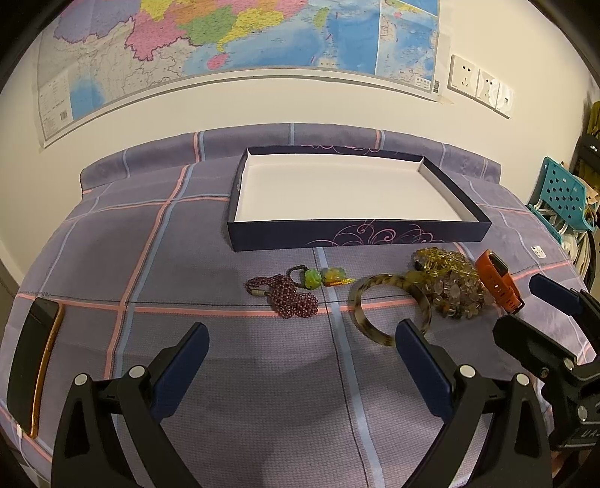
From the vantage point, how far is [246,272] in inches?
7.28

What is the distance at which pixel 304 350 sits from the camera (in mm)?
141

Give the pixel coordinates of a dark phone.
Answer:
(33, 360)

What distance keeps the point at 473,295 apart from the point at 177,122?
511 millimetres

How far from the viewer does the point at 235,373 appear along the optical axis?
0.416 ft

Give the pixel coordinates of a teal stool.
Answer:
(562, 195)

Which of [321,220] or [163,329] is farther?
[321,220]

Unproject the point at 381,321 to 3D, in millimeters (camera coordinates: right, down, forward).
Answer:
(60, 46, 158)

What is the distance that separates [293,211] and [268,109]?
0.25 metres

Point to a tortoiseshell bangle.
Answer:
(378, 280)

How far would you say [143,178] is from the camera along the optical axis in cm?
30.6

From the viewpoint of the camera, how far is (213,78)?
0.29 meters

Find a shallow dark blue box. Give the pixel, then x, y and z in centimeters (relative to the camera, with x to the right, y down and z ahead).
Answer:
[356, 235], at (5.0, -2.2, 20.1)

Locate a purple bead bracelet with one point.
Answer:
(296, 300)

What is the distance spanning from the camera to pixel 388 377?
0.420 ft

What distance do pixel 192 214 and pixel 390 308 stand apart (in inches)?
8.72

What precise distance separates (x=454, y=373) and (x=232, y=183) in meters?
0.30

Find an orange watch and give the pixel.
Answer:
(498, 282)

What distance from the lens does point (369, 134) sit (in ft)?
1.24

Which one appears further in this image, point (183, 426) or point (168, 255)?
point (168, 255)

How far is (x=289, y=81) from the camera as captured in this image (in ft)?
1.03

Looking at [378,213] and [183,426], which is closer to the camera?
[183,426]

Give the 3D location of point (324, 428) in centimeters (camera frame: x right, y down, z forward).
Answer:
(1.4, 9.7, 10.6)
